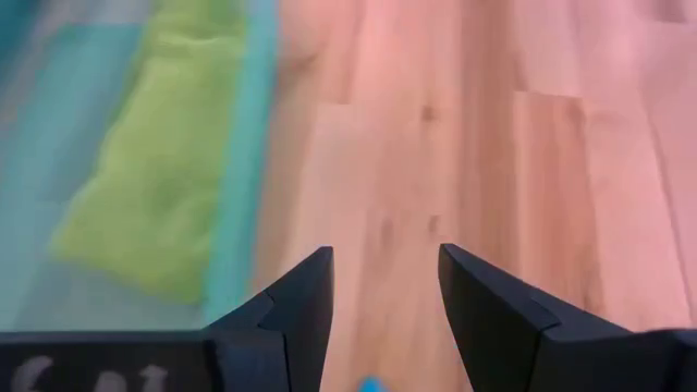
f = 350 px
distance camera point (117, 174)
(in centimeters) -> ~16.7 centimeters
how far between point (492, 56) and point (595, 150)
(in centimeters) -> ~9.4 centimeters
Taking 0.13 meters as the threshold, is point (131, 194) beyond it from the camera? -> yep
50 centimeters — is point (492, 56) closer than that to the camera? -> yep
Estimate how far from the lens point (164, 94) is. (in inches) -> ~7.3 inches
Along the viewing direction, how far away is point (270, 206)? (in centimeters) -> ~20.7 centimeters
